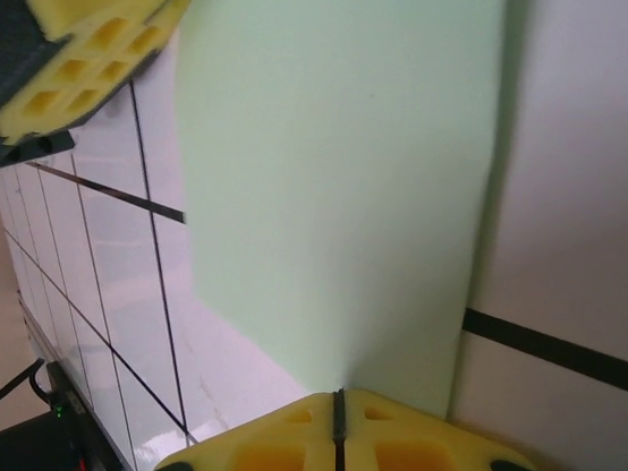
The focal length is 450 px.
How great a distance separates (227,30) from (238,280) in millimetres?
63

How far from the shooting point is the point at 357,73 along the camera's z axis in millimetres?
77

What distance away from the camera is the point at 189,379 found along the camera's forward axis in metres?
0.175

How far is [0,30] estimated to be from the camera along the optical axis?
8.2 centimetres

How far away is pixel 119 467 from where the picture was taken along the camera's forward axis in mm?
336

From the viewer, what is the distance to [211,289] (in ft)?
0.460

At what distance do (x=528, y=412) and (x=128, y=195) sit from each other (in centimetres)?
16.3

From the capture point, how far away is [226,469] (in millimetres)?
62

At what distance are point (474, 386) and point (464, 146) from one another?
0.039 metres

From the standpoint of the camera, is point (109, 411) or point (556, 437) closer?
point (556, 437)

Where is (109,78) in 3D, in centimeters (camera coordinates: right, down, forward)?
(-5.4, -4.1, 12.1)

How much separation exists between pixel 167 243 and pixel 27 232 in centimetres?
33.6

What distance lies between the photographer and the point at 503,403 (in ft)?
0.224

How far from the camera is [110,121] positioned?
0.179 meters

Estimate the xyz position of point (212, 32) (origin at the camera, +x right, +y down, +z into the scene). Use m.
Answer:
(-0.024, -0.049, 0.109)

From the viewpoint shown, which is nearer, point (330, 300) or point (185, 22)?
point (330, 300)

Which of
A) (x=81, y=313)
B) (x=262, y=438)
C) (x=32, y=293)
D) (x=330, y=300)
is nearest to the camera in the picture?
(x=262, y=438)

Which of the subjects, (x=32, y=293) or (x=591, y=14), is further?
(x=32, y=293)

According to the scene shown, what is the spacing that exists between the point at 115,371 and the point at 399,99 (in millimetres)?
266

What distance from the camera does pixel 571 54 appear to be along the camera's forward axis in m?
0.051

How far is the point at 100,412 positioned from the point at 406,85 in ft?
1.220

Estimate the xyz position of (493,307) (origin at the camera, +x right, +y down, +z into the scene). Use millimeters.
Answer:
(27, 11, 66)

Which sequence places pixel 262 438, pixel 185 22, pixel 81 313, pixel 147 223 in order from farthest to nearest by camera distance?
pixel 81 313, pixel 147 223, pixel 185 22, pixel 262 438
